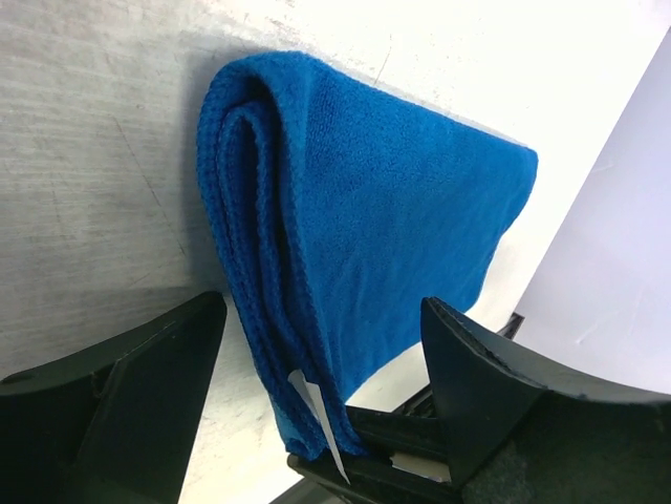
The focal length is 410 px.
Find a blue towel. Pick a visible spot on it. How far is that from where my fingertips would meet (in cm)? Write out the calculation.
Where the fingertips would meet: pixel (319, 304), depth: about 14.9 cm
Blue towel: pixel (358, 204), depth: about 16.1 cm
Forward = object depth - fingertip depth = 16.1 - 14.9 = 1.2 cm
Right of the fingertips: about 1.5 cm
Down from the fingertips: about -3.8 cm
Straight-line distance = sqrt(forward^2 + right^2 + down^2) = sqrt(1.2^2 + 1.5^2 + (-3.8)^2) = 4.3 cm
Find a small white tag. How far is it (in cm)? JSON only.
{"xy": [308, 391], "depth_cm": 12.3}
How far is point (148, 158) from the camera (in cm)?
10.7
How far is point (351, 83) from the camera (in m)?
0.131
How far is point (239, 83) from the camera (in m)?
0.104
